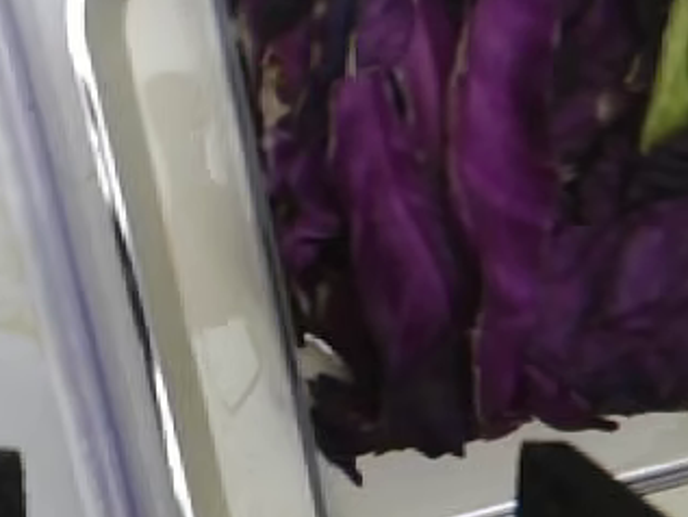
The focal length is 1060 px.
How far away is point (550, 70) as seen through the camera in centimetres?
21.5

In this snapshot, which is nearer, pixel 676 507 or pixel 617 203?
pixel 617 203

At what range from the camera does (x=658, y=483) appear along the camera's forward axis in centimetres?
27.1

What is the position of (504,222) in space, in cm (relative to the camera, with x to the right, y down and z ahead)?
(3.2, -0.7, 21.6)

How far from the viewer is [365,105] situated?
0.21 m

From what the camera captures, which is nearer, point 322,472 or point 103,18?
point 103,18

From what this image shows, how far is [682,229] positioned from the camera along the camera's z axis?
0.23 metres

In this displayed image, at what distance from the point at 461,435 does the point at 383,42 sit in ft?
0.27

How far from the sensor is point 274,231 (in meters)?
0.23

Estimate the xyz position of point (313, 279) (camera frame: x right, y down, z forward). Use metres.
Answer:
(-0.006, 0.004, 0.224)

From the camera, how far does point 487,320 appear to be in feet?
0.72

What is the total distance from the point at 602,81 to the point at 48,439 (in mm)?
150

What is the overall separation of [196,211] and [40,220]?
0.04 metres

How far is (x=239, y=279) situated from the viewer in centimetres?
24.6

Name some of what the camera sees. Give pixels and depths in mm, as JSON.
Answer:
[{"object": "cabbage", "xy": [491, 242], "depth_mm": 217}]

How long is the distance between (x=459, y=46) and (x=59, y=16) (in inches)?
3.44

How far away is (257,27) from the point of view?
21.9cm
